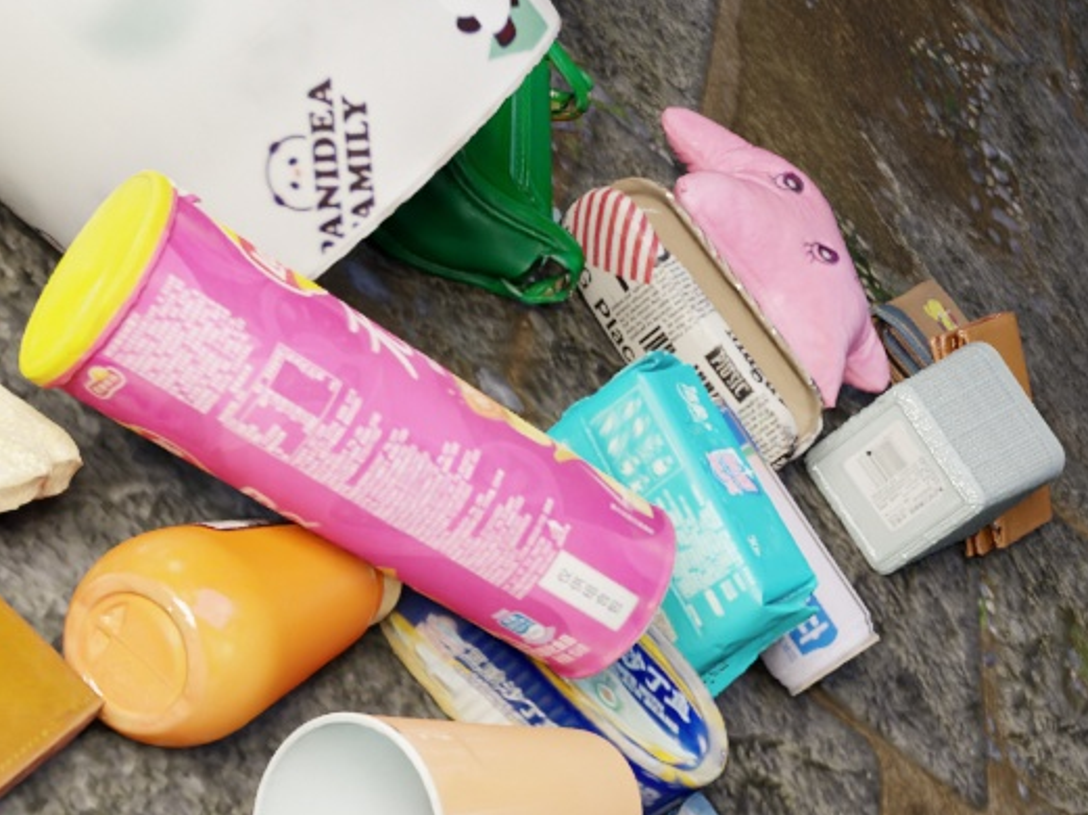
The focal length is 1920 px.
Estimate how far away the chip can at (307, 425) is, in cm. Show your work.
Opposite edges: (59, 259), (663, 595)
Real span parallel to the image plane ~ 22.2 cm
Span in pixels = sqrt((663 - 59)**2 + (595 - 259)**2) = 691 px
Distance = focal length * real span / span in pixels = 1920 * 22.2 / 691 = 61.7 cm
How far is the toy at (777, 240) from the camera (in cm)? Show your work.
Opposite edges: (678, 108), (884, 389)
Real span parallel to the image plane ~ 18.7 cm
Span in pixels = sqrt((884 - 678)**2 + (389 - 108)**2) = 348 px
Distance = focal length * real span / span in pixels = 1920 * 18.7 / 348 = 103.2 cm
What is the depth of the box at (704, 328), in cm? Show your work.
Opposite edges: (583, 193), (784, 464)
Real span parallel to the image plane ~ 16.3 cm
Span in pixels = sqrt((784 - 583)**2 + (464 - 193)**2) = 337 px
Distance = focal length * real span / span in pixels = 1920 * 16.3 / 337 = 92.9 cm
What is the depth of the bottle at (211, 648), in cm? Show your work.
Opposite edges: (66, 612), (389, 612)
Real span parallel to the image plane ~ 10.7 cm
Span in pixels = 389 - 66 = 323 px
Distance = focal length * real span / span in pixels = 1920 * 10.7 / 323 = 63.6 cm
